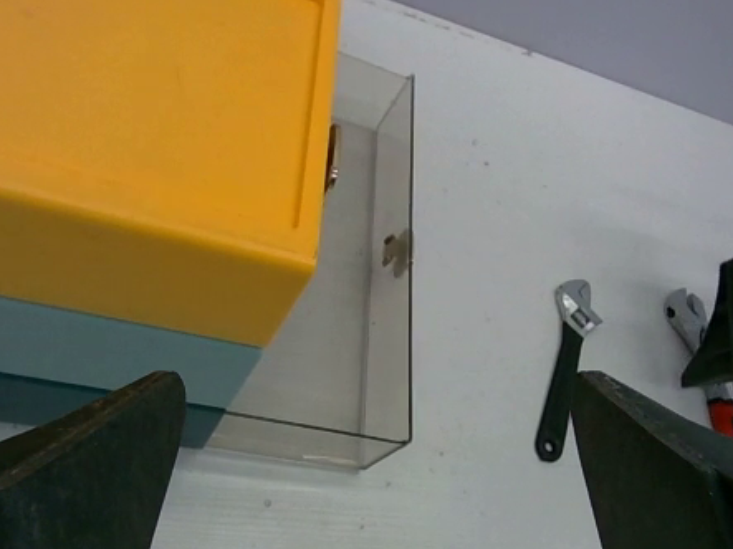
1. how far away is point (330,288) from the camera in this shot
1) 88.4 centimeters 2) 50.3 centimeters 3) 155.4 centimeters
2
2. Does point (707,129) sit beyond the 41 centimeters mark from the camera?
1) No 2) Yes
2
3. If you measured from the camera, would point (7,171) or point (651,434) be closer?
1) point (7,171) 2) point (651,434)
2
4. What is the direct line distance between point (148,432) and point (146,362)?
1) 18.3 centimeters 2) 27.4 centimeters 3) 12.2 centimeters 4) 41.2 centimeters
1
5. Camera-to-point (406,460) range?
1) 30.5 centimeters 2) 13.7 centimeters 3) 20.5 centimeters 4) 45.3 centimeters
4
6. How far off is point (146,362) from whoever took this picture?
1) 16.1 centimeters 2) 30.3 centimeters
2
